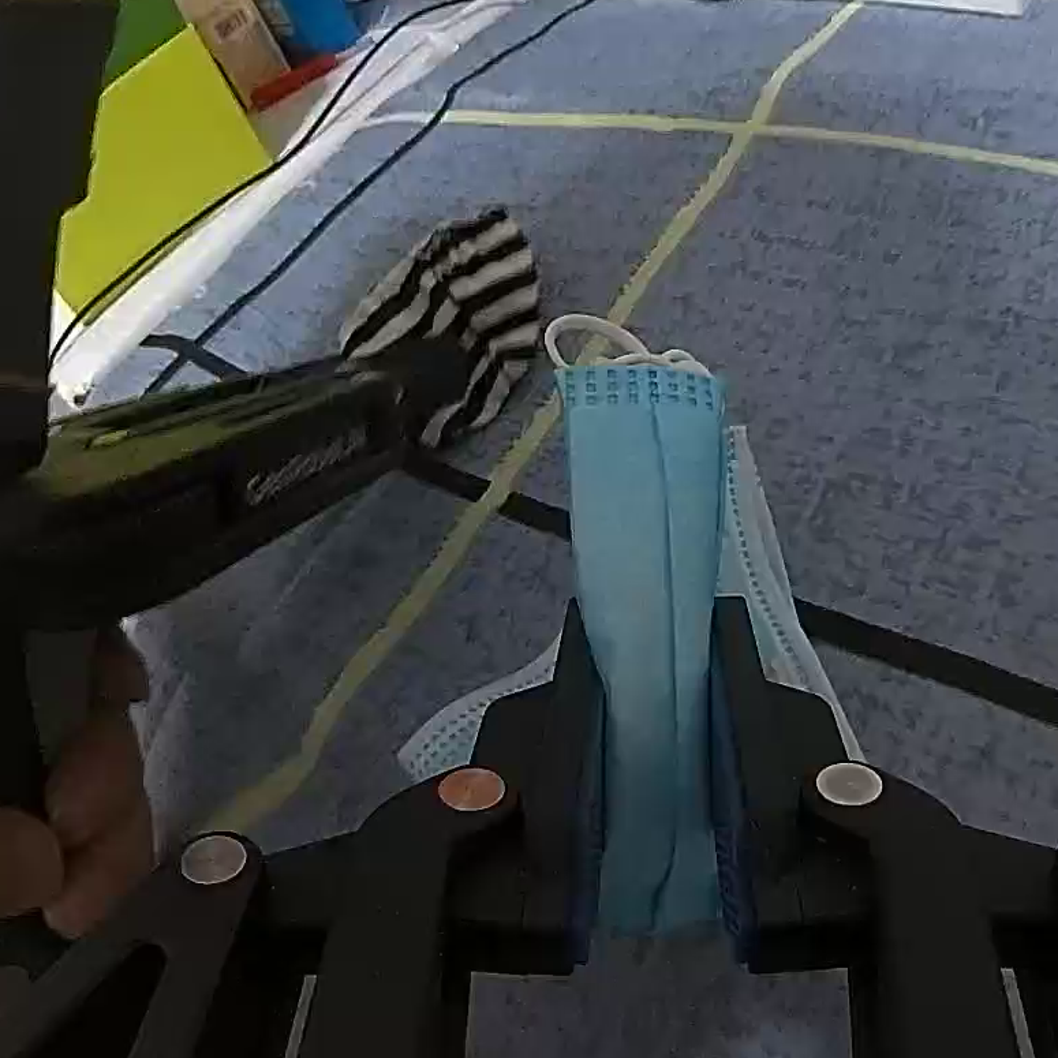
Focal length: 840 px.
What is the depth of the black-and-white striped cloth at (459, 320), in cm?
24.0
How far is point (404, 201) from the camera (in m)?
0.323
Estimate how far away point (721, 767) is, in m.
0.092
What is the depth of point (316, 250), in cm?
31.7
